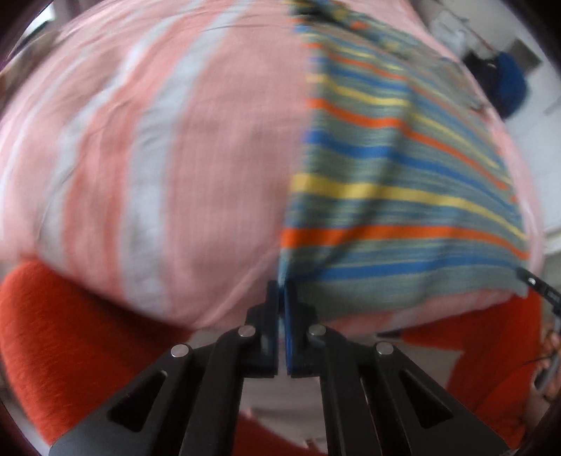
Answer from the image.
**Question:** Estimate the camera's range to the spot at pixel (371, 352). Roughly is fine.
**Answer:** Approximately 7 cm

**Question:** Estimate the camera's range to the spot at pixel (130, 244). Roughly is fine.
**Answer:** Approximately 11 cm

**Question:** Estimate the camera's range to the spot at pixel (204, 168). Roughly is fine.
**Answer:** Approximately 12 cm

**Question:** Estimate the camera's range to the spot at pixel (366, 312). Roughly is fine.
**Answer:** Approximately 13 cm

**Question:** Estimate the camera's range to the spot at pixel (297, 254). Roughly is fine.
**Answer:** Approximately 11 cm

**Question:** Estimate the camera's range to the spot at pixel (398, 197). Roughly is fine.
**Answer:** Approximately 12 cm

